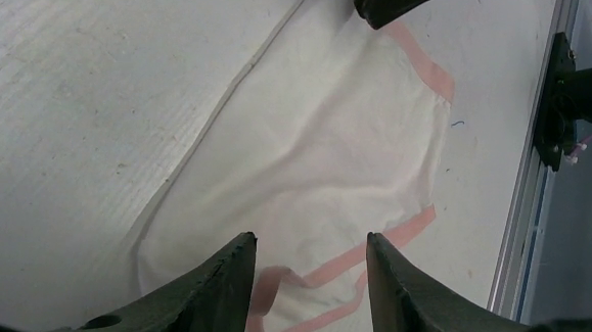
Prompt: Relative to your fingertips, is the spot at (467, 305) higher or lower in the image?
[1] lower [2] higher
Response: 1

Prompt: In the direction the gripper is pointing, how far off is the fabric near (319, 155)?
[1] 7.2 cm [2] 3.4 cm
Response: 1

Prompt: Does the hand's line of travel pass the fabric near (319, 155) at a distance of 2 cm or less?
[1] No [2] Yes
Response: 1

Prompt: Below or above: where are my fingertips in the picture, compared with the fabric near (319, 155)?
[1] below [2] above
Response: 1

